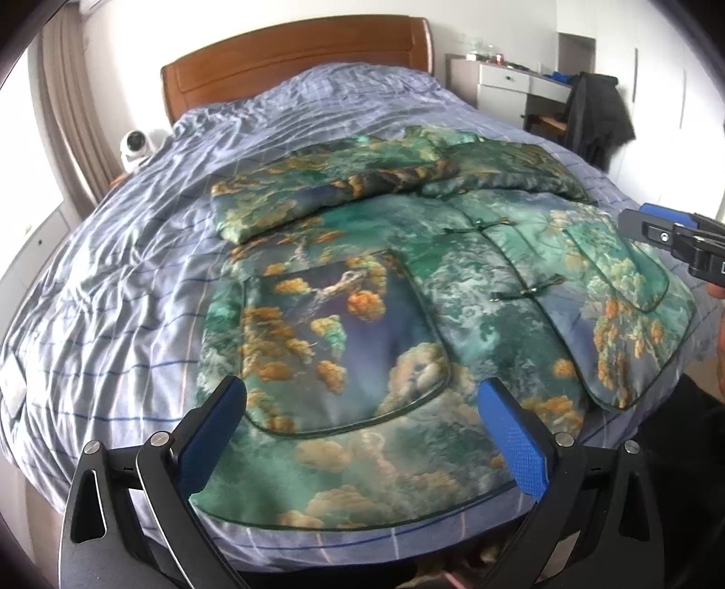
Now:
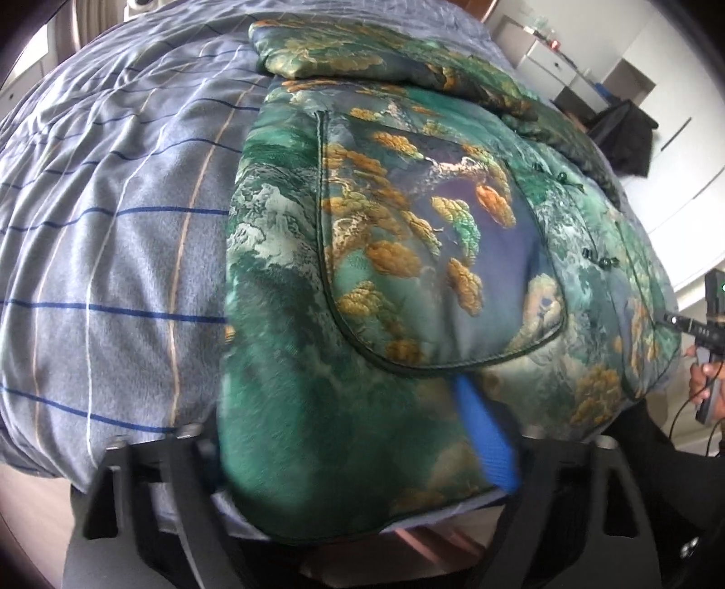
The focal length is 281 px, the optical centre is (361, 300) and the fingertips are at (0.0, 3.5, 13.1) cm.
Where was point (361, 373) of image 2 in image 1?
[253, 439]
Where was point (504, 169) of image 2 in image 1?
[386, 263]
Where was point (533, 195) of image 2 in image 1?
[422, 271]
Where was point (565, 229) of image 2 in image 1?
[460, 287]
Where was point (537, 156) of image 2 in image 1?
[450, 217]
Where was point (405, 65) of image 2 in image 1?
[313, 196]
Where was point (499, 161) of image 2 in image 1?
[382, 257]
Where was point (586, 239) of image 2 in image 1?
[498, 280]
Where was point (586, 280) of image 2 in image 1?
[491, 325]
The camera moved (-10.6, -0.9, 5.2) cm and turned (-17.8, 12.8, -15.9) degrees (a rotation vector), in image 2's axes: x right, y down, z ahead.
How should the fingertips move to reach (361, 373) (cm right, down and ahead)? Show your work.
Same point in image 1: (253, 439)
Lens distortion: too large to triangulate
Depth by eye ≈ 8.2 cm
Right of the camera = (x - centre x) × depth / focal length = (361 - 361) × 8.2 / 281 = 0.0 cm
Down from the camera = (y - centre y) × depth / focal length = (373 - 300) × 8.2 / 281 = 2.1 cm
Offset = (right, down, depth) - fingertips = (0.0, 2.1, 8.2) - (0.0, 3.5, 13.1) = (0.0, -1.4, -4.9) cm
Between the fingers? no
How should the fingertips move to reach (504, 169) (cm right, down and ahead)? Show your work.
Same point in image 1: (386, 263)
Lens distortion: too large to triangulate
Depth by eye ≈ 15.5 cm
Right of the camera ≈ 9.6 cm
Down from the camera ≈ -8.8 cm
Offset = (right, down, depth) - fingertips = (9.6, -8.8, 15.5) - (0.0, 3.5, 13.1) = (9.6, -12.3, 2.4) cm
Between the fingers? no
